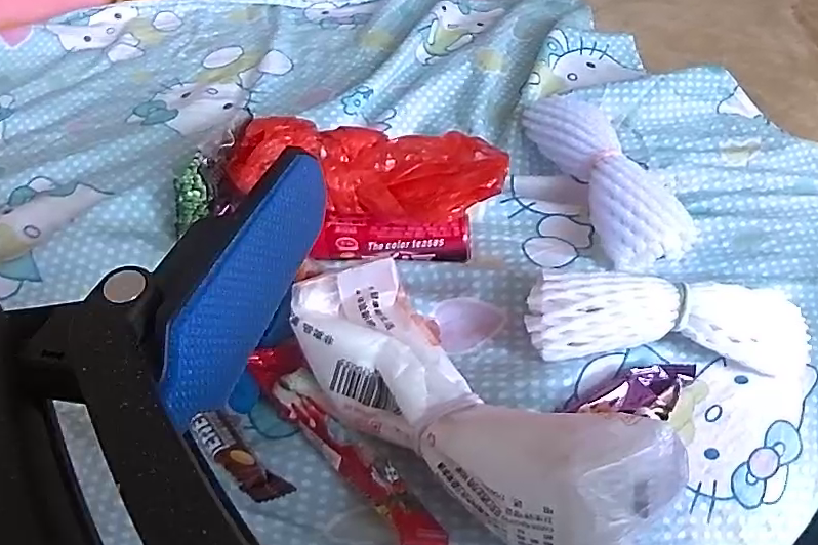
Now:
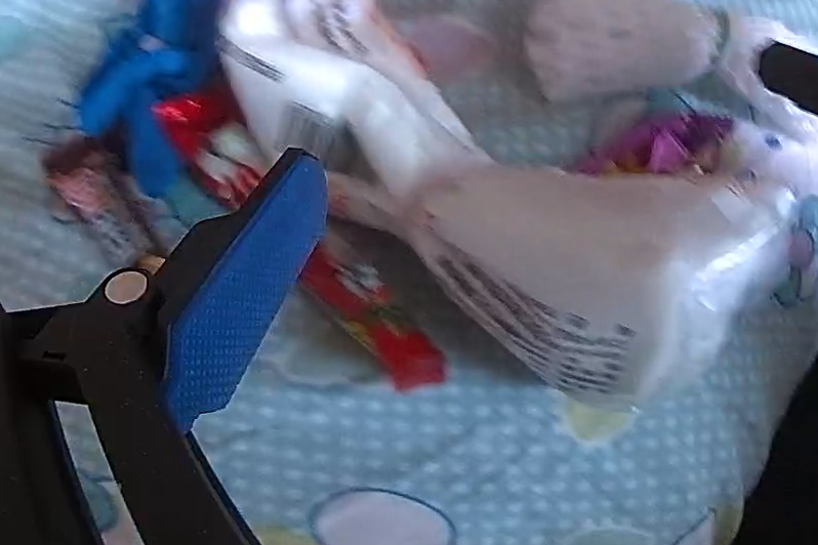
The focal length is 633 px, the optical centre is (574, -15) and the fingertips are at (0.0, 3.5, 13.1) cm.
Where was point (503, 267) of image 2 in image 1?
[476, 469]
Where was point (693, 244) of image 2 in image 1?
[591, 454]
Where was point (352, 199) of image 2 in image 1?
[384, 425]
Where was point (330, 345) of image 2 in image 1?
[364, 521]
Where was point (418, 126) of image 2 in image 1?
[428, 378]
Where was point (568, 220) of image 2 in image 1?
[517, 438]
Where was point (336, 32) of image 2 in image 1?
[372, 313]
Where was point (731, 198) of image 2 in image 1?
[626, 424]
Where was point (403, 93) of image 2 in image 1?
[417, 356]
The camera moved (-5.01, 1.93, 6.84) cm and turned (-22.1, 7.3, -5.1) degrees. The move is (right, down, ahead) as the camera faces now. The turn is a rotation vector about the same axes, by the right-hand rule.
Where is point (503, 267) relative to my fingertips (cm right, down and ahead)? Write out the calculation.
Match in image 1: (476, 469)
Lens distortion: too large to triangulate
Depth ≈ 13.1 cm
Right of the camera ≈ -1.6 cm
Down from the camera ≈ 6.3 cm
From the fingertips = (right, down, depth) − fingertips = (-1.6, 6.3, 13.1) − (0.0, 3.5, 13.1) = (-1.6, 2.8, 0.0) cm
Between the fingers? no
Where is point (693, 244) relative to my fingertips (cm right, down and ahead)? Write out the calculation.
Match in image 1: (591, 454)
Lens distortion: large, but it has little effect on this depth
Without the rotation = (591, 454) rotated by (22.1, -7.3, 5.1) degrees = (488, 146)
Shift in x = 488 − 693 = -205 px
Pixels from centre = 488 − 574 = -86 px
Depth = (focal length × move right − pixels from centre × move ahead) ÷ shift = (633 × (-5.01) − (-86) × 6.84) ÷ (-205) = (-3171.33 − (-588.24)) ÷ (-205) = -2583.09 ÷ (-205) = 12.6 cm
Right of the camera ≈ 2.5 cm
Down from the camera ≈ 5.6 cm
From the fingertips = (right, down, depth) − fingertips = (2.5, 5.6, 12.6) − (0.0, 3.5, 13.1) = (2.5, 2.1, -0.5) cm
Between the fingers? no
